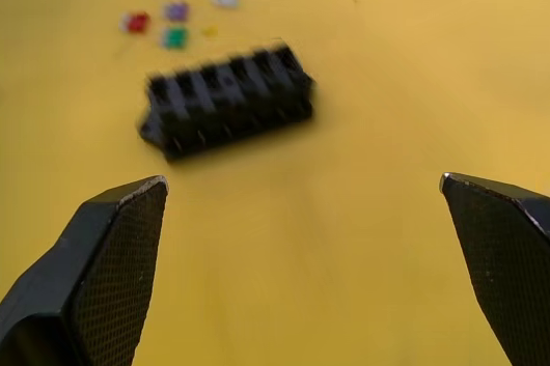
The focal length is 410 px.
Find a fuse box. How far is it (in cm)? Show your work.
Pixel: (227, 100)
Opposite edges: (140, 124), (312, 81)
Apparent size = √((312 − 140)² + (124 − 81)²) = 177 px
Physical size ≈ 10.1 cm
Distance = focal length × physical size ÷ apparent size = 410 × 10.1 ÷ 177 = 23.4 cm
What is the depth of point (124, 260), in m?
0.073
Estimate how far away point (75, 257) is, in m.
0.062
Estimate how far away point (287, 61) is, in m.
0.237
